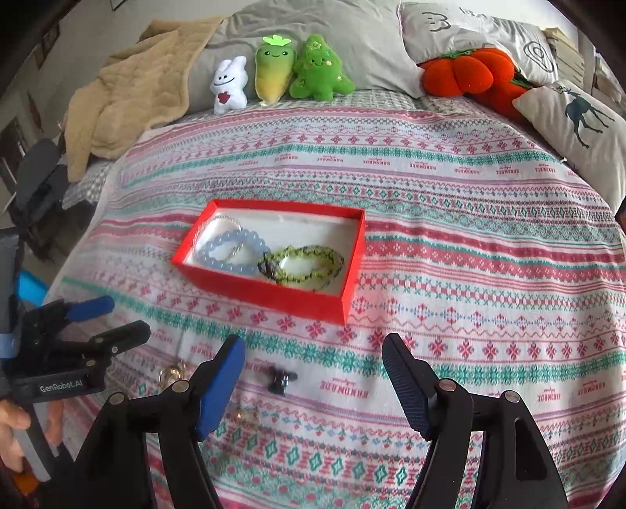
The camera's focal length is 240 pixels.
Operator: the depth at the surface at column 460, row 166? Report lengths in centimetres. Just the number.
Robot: 29.0
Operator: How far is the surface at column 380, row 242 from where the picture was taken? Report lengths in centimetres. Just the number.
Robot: 25.1
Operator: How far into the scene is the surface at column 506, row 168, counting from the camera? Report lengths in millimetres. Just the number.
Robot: 251
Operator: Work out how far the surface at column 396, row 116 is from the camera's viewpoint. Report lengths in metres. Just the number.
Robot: 0.346
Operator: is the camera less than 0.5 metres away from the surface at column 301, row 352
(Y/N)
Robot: Y
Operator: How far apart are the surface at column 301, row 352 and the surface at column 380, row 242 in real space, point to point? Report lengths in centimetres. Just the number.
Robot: 14.1
